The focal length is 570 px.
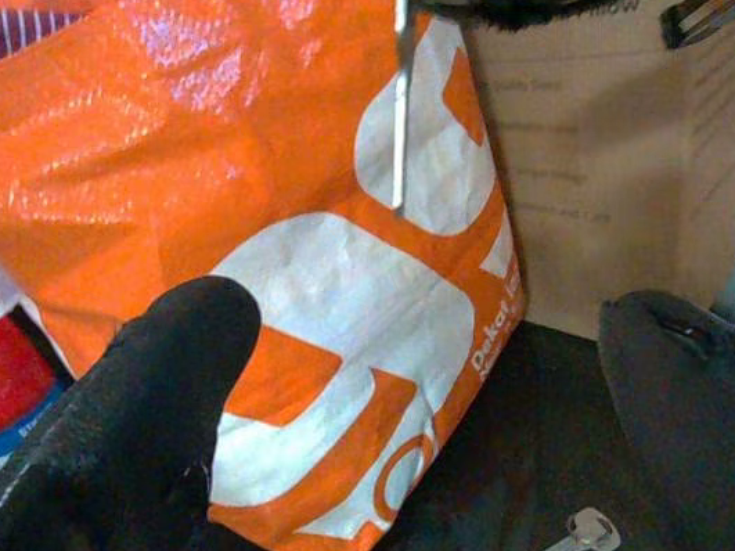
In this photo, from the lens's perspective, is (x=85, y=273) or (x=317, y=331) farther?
(x=317, y=331)

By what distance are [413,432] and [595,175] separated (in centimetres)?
21.6

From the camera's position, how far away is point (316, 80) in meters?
0.264

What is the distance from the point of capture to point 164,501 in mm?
68

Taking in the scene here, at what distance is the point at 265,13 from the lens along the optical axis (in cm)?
24.7

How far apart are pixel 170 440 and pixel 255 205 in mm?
199

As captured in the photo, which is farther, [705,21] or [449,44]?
[449,44]

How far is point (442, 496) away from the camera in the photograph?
385 millimetres

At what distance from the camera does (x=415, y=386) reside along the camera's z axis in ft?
1.155

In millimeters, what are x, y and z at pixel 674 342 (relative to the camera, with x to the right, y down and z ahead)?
(44, 10, 79)

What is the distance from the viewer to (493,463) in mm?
394

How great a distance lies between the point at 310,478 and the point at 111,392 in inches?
10.83

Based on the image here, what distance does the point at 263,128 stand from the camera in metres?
0.253

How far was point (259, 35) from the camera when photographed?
247 mm

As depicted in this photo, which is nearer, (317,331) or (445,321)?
(317,331)

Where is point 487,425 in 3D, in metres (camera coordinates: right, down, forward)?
(0.090, 0.113, 0.422)

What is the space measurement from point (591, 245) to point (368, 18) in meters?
0.247
